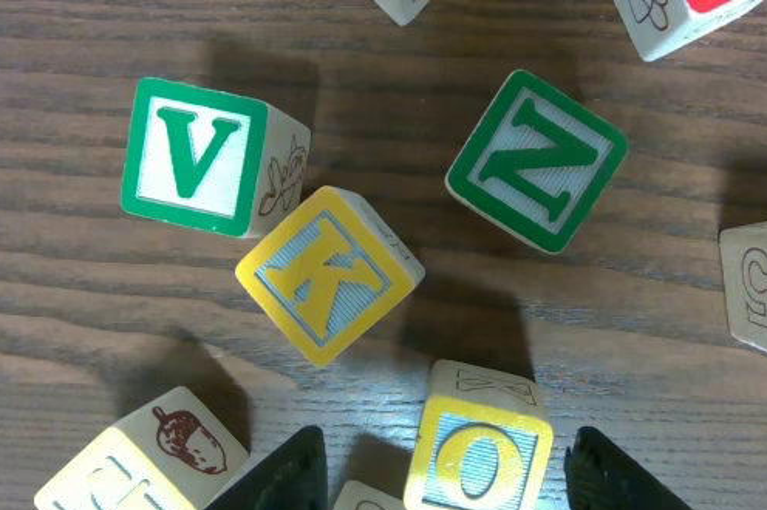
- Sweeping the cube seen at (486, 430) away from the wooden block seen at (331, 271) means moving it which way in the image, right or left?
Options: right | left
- right
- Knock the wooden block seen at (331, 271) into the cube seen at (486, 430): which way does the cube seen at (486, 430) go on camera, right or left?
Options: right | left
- right
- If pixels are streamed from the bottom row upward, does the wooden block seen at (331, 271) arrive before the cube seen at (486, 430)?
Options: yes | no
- no
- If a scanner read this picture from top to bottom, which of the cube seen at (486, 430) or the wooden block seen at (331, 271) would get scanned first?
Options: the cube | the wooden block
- the wooden block
